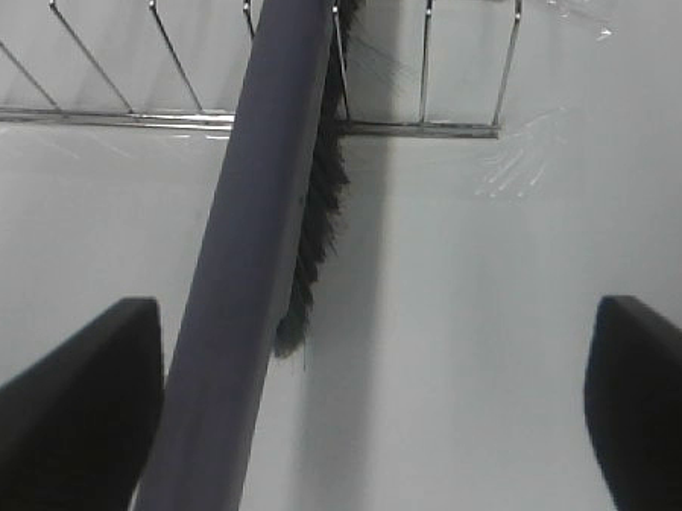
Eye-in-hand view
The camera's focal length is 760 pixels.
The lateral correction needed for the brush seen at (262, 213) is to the left.
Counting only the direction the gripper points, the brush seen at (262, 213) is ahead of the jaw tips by 128 millimeters.
